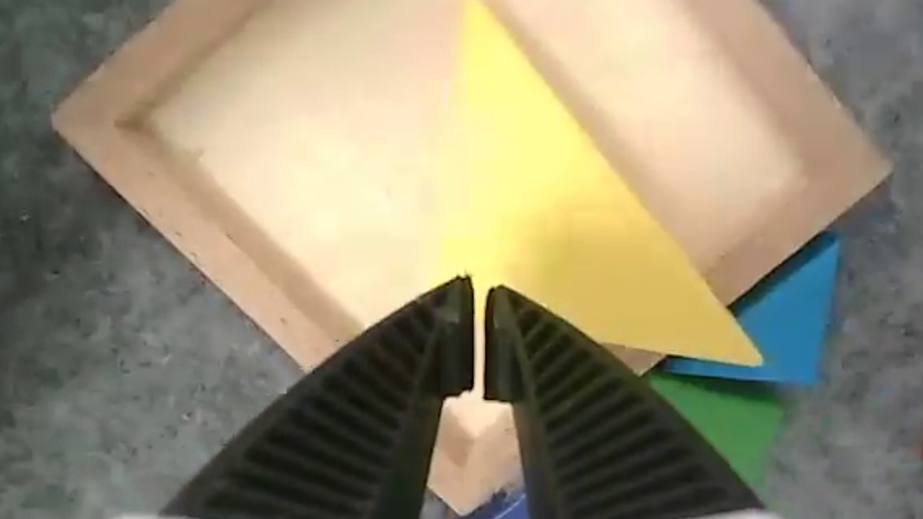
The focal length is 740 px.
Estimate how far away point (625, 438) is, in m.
0.092
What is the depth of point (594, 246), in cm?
15.8
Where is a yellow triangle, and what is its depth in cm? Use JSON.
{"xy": [541, 218], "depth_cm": 15.8}
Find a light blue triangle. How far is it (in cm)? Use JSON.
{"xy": [787, 311], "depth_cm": 16.0}
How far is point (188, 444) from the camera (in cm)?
16.7
